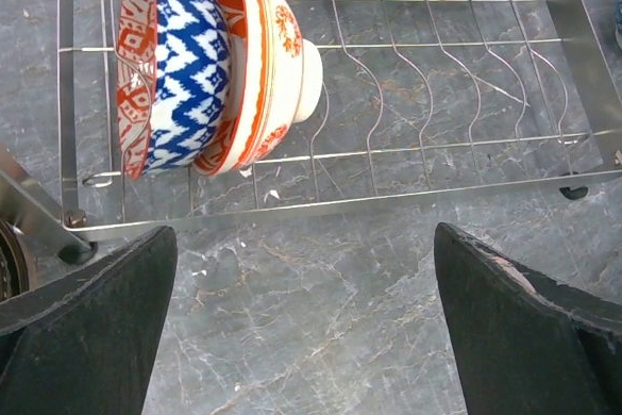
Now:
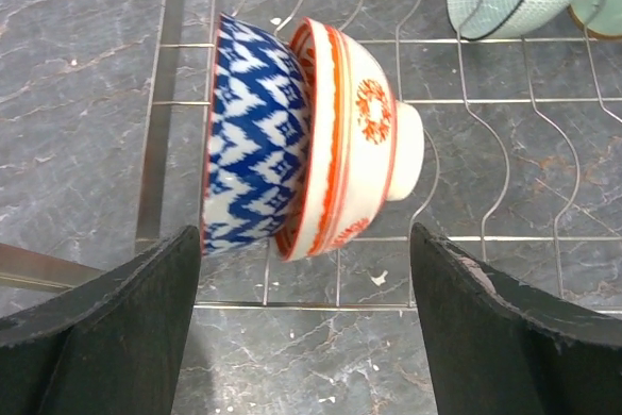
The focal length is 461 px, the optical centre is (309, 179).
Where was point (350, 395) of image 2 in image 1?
[220, 268]
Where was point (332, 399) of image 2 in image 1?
[204, 272]
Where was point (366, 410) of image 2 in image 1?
[234, 279]
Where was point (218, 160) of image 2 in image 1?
moved
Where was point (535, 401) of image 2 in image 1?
on the gripper
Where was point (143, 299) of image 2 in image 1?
on the gripper
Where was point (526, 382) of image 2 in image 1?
on the gripper
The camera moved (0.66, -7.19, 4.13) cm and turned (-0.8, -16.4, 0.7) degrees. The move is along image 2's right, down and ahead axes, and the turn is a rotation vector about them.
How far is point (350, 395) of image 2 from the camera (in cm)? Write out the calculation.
Same point in image 1: (220, 268)
Lens distortion: small
Corrected for the turn = (220, 268) rotated by (0.8, 16.4, -0.7) degrees = (354, 260)
Parallax in y = 260 − 395 = -135 px
Pixels from centre = 260 − 179 = 81 px
Depth = (focal length × move down − pixels from centre × move ahead) / parallax = (461 × (-7.19) − 81 × 4.13) / (-135) = (-3314.59 − 334.53) / (-135) = -3649.12 / (-135) = 27.0 cm
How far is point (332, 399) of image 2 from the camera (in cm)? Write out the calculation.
Same point in image 1: (204, 272)
Lens distortion: small
Corrected for the turn = (204, 272) rotated by (0.8, 16.4, -0.7) degrees = (339, 264)
Parallax in y = 264 − 399 = -135 px
Pixels from centre = 264 − 179 = 85 px
Depth = (focal length × move down − pixels from centre × move ahead) / parallax = (461 × (-7.19) − 85 × 4.13) / (-135) = (-3314.59 − 351.05) / (-135) = -3665.64 / (-135) = 27.2 cm
